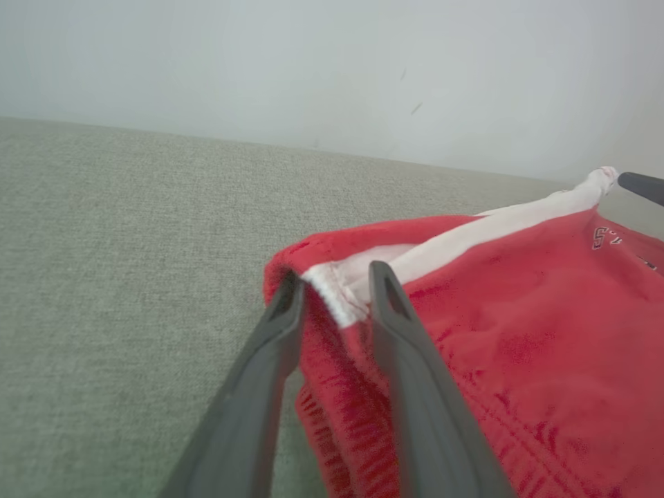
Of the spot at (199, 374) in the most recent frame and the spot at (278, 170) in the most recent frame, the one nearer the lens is the spot at (199, 374) in the most recent frame.
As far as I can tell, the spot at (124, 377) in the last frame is 10.8cm from the camera.
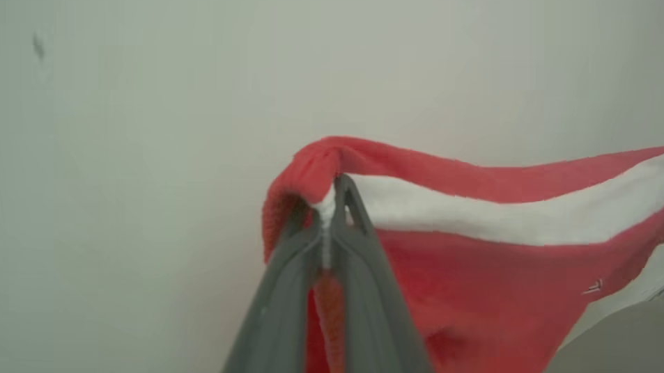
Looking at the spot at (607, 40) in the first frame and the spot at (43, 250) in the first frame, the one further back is the spot at (607, 40) in the first frame.
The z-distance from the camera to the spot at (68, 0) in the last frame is 12.2cm.
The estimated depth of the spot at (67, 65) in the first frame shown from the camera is 31.7cm.
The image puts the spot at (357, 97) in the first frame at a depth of 39.0cm.
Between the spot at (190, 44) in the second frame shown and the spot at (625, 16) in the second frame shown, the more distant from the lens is the spot at (625, 16) in the second frame shown.
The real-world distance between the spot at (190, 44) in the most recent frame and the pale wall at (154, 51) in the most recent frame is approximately 1.6cm.
